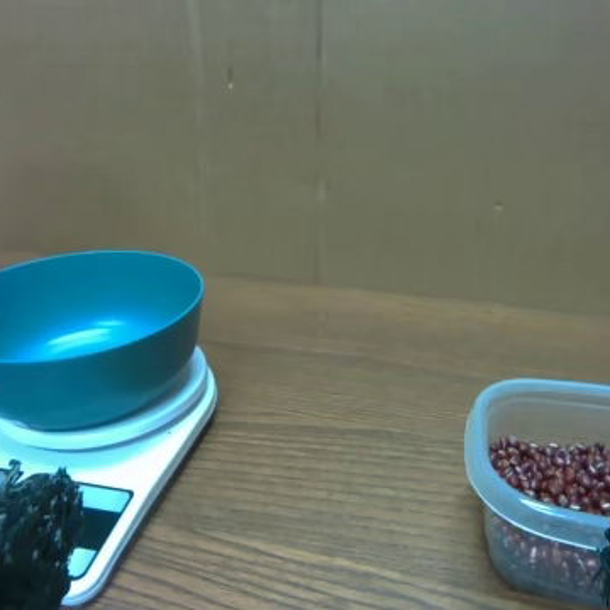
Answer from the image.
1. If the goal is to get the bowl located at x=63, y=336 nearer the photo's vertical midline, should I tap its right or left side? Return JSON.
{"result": "left"}
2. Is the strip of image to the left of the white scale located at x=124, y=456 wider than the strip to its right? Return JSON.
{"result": "no"}
